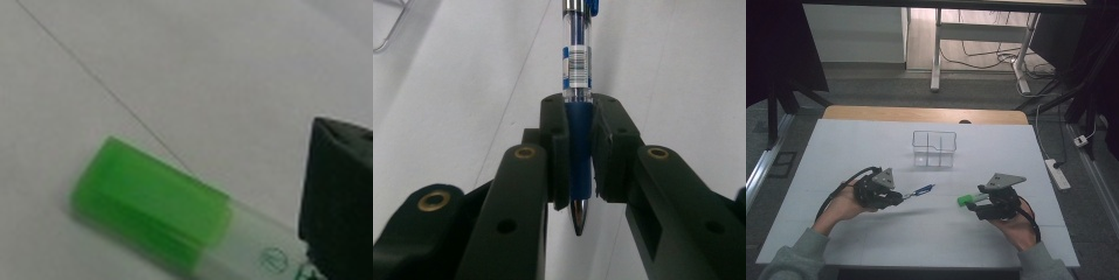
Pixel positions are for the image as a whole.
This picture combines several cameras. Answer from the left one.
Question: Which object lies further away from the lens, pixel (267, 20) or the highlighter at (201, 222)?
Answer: pixel (267, 20)

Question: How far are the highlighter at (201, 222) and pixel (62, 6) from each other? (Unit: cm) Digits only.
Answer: 10.0

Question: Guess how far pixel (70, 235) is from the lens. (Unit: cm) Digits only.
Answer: 16.6

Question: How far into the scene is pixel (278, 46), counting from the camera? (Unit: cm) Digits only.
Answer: 21.3

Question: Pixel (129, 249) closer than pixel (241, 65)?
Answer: yes

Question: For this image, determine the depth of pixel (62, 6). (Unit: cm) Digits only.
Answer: 20.9

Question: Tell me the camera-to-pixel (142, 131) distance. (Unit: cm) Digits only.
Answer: 18.7

